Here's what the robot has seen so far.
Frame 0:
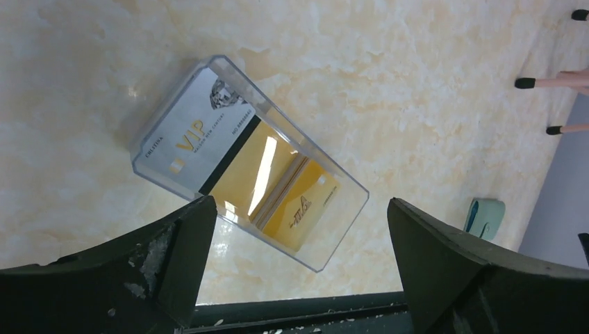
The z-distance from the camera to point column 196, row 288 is 12.6 centimetres.
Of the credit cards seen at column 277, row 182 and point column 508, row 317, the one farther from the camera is the credit cards seen at column 277, row 182.
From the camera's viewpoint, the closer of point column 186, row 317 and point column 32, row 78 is point column 186, row 317.
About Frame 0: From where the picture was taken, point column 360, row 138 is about 36.4 centimetres away.
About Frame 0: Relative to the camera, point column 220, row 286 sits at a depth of 30.9 centimetres.
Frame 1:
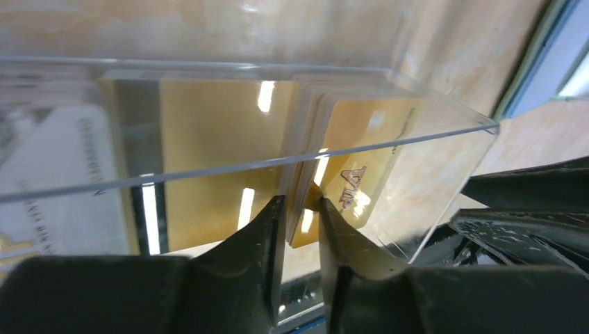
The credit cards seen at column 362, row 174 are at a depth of 14.6 centimetres.
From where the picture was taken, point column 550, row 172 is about 14.0 centimetres away.
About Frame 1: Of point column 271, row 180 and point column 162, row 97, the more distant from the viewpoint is point column 271, row 180.
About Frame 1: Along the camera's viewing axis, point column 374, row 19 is 13.4 centimetres out.
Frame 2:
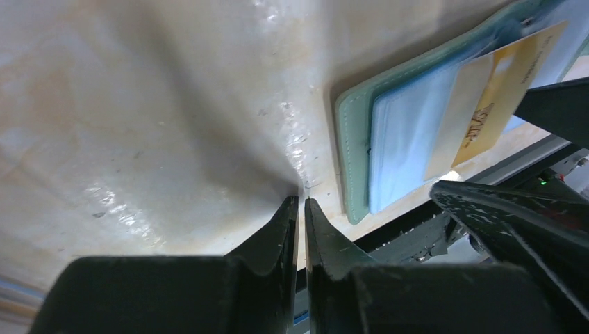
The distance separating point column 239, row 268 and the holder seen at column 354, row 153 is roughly 10.0 centimetres.
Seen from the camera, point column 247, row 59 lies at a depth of 8.8 centimetres.
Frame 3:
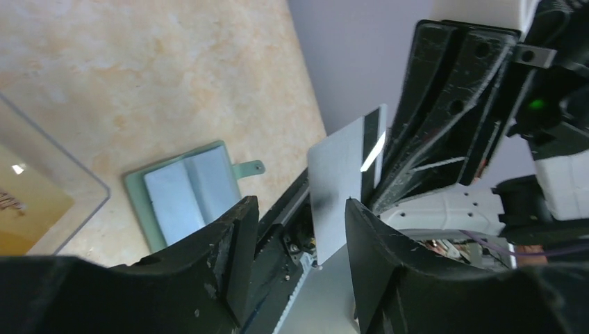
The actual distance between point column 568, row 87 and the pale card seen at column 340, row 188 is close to 21.8 centimetres.
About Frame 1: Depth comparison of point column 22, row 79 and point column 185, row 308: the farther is point column 22, row 79.
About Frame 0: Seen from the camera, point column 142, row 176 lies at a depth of 23.7 centimetres.
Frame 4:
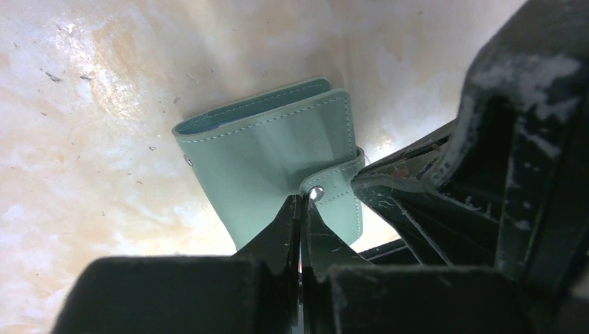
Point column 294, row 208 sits 12.7 centimetres from the camera.
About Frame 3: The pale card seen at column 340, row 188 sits 15.5 centimetres from the camera.
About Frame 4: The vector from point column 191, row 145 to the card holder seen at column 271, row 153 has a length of 3.5 centimetres.
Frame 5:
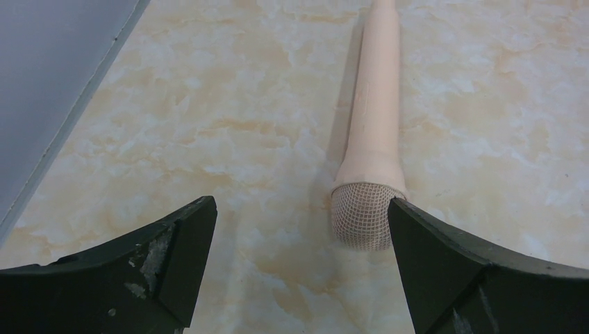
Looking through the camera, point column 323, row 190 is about 22.3 centimetres away.
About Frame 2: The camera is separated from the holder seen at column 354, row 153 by 13.3 centimetres.
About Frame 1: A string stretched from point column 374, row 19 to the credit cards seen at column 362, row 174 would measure 7.1 centimetres.
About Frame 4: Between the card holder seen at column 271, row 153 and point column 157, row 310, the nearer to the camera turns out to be point column 157, row 310.
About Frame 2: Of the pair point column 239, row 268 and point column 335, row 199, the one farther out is point column 335, row 199.
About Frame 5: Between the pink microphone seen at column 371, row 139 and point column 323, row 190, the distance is 5.3 centimetres.
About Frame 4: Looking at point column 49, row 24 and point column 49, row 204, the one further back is point column 49, row 204.
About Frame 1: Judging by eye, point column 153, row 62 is 10.0 centimetres from the camera.
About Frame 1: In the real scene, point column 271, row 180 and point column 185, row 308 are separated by 11.1 centimetres, point to point.
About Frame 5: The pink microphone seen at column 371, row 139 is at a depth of 19.5 centimetres.
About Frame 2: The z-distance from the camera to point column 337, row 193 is 16.6 centimetres.
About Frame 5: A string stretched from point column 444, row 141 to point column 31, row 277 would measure 25.1 centimetres.
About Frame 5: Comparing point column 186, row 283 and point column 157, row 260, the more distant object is point column 186, row 283.
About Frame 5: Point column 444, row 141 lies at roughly 23.8 centimetres from the camera.
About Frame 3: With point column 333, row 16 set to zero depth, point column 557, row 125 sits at -47.6 centimetres.
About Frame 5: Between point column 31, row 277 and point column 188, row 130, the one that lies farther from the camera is point column 188, row 130.
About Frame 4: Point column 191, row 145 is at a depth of 12.9 centimetres.
